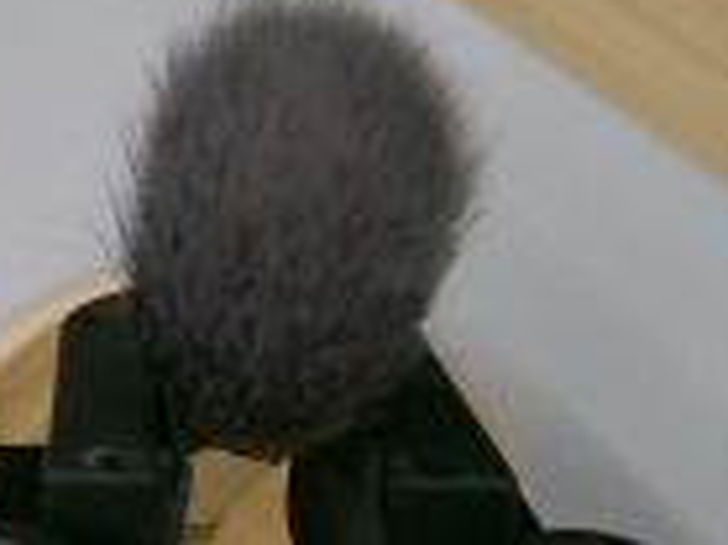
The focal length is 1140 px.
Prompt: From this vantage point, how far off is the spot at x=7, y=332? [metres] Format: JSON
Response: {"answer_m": 0.184}

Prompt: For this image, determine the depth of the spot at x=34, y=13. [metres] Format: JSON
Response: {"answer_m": 0.350}

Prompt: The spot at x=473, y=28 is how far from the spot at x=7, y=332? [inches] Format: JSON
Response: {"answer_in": 7.8}

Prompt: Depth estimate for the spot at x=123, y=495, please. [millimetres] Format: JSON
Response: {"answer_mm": 75}

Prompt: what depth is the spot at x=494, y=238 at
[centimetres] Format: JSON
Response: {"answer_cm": 30.6}

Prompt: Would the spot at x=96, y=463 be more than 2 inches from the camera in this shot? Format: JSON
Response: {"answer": true}

